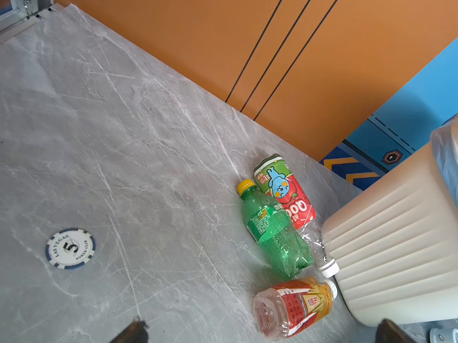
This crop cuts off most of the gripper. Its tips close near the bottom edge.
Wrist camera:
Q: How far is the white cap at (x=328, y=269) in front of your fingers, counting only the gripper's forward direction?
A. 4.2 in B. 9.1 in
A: B.
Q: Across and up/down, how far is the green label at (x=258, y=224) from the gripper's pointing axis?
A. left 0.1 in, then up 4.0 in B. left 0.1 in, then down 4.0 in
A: B.
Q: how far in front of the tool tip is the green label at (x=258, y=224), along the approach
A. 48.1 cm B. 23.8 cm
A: B.
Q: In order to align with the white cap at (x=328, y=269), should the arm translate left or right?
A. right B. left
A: A.
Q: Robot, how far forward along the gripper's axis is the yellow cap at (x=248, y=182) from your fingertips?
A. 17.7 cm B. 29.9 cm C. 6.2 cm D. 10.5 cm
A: B.
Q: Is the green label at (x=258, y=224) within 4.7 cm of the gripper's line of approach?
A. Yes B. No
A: B.
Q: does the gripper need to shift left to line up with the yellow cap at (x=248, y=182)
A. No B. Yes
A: B.
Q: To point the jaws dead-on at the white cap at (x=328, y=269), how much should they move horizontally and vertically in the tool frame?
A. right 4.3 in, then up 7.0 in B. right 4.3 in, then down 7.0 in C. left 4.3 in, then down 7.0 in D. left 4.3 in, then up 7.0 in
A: B.
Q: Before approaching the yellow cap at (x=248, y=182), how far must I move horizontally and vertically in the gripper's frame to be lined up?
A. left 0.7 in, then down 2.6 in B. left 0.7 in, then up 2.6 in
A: A.
